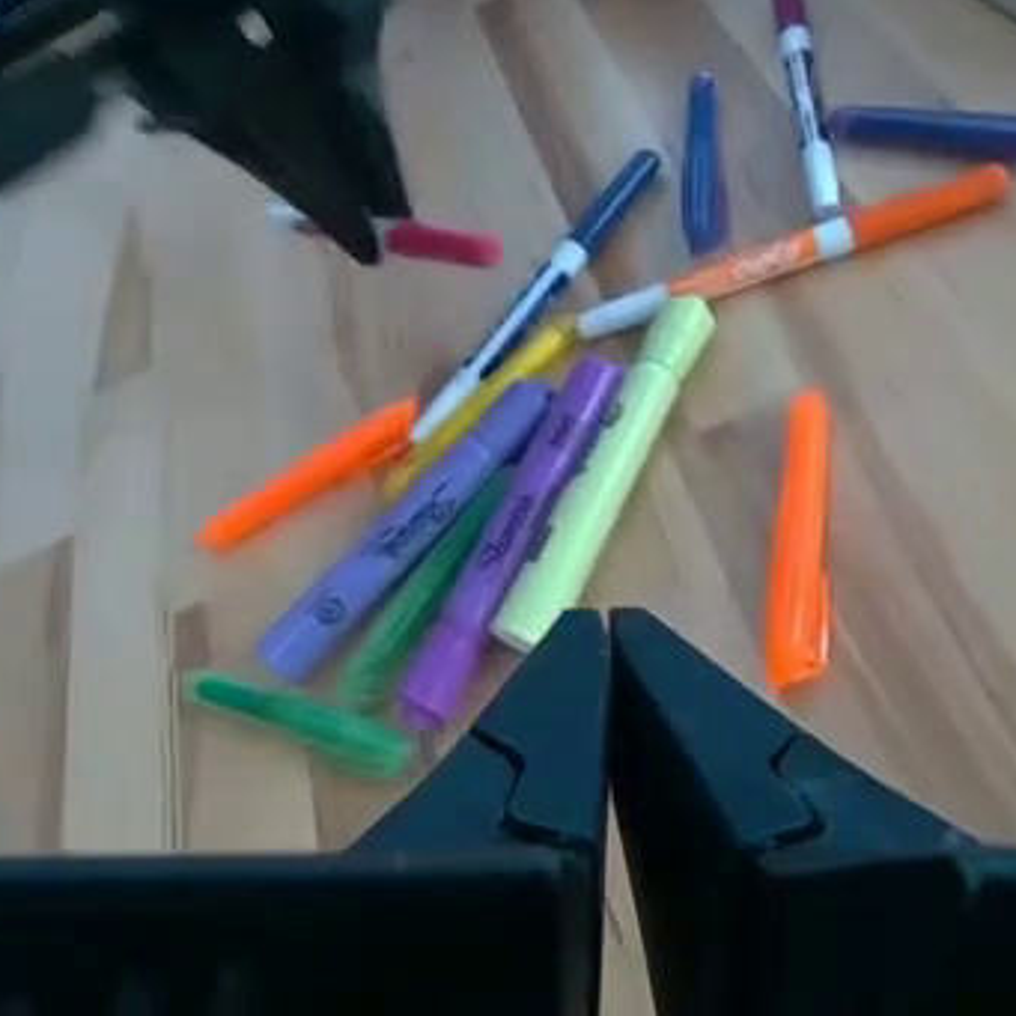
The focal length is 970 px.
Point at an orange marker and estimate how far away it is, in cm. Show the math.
Position in the image: (373, 439)
Opposite edges: (204, 545), (415, 415)
Size in the image = sqrt((415 - 204)^2 + (545 - 415)^2) = 248 px
Actual size ≈ 8.7 cm
Distance = focal length * actual size / size in the image = 970 * 8.7 / 248 = 34.0 cm
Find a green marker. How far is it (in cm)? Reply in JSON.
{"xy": [341, 734], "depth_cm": 27.2}
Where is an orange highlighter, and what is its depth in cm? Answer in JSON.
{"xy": [797, 549], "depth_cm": 25.1}
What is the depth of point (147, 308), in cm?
43.1
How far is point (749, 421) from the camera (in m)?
0.28
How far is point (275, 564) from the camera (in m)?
0.32
